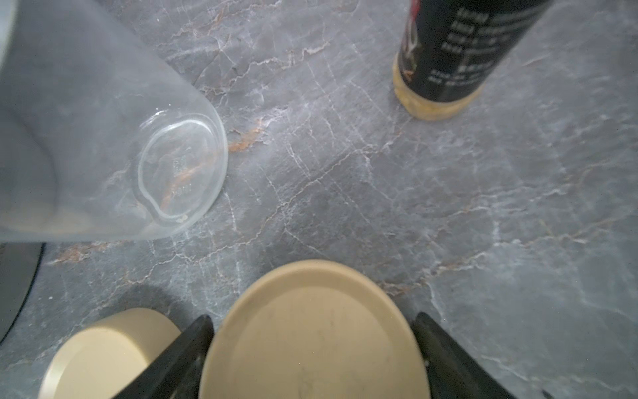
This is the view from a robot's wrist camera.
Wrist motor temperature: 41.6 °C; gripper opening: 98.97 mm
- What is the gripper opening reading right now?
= The gripper opening reads 98.97 mm.
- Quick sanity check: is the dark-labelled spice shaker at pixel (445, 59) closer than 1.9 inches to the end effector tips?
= No
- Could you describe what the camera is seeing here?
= The view shows a grey, marble-patterned surface with pale and rusty veins. A clear plastic container is on the left, and part of a dark-labelled container with white print is at the top right. Rounded beige parts and dark pieces, probably belonging to the gripper, fill the bottom edge.
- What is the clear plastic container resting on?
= A grey marble-patterned surface.
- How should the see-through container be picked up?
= Grip it gently by its sides, since thin plastic could bend if squeezed too hard.
